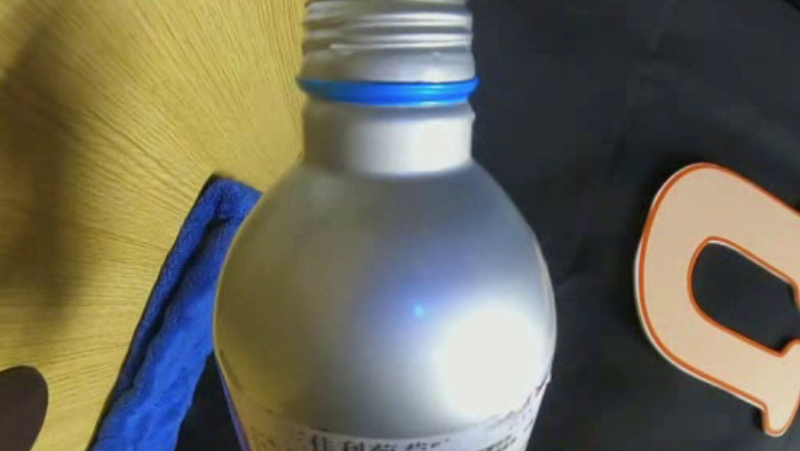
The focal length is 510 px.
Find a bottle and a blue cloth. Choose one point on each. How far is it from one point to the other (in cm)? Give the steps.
Bottle: at (388, 297), depth ≈ 7.0 cm
Blue cloth: at (173, 357), depth ≈ 32.6 cm
Gap across the image ≈ 15.6 cm
Depth gap = 32.6 - 7.0 = 25.6 cm
Straight-line distance = √(gap across the image² + depth gap²) = √(15.6² + 25.6²) = 30.0 cm
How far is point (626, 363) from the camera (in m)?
0.47
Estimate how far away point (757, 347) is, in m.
0.47
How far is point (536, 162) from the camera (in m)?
0.51
